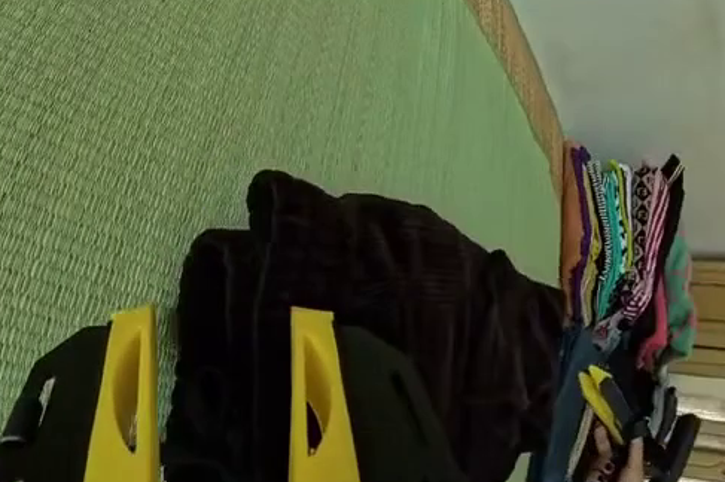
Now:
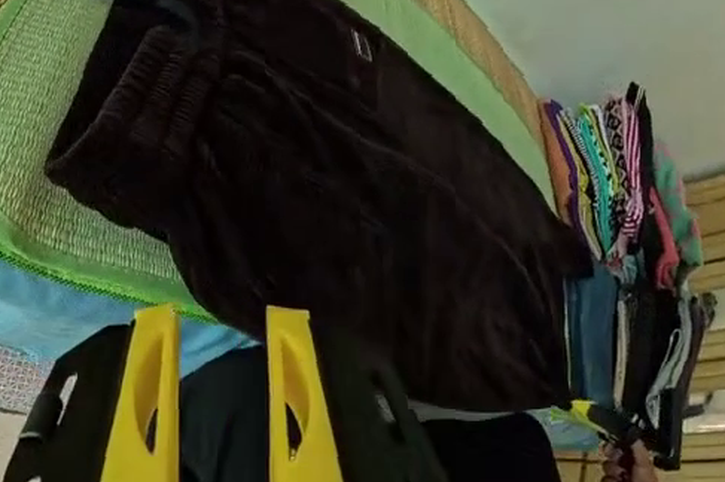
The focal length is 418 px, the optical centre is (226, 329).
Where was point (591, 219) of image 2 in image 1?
[593, 290]
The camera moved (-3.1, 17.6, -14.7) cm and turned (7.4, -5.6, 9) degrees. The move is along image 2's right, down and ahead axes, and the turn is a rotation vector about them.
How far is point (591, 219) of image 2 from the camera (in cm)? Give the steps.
In image 1: (593, 290)
Lens distortion: too large to triangulate
Depth ≈ 99.2 cm
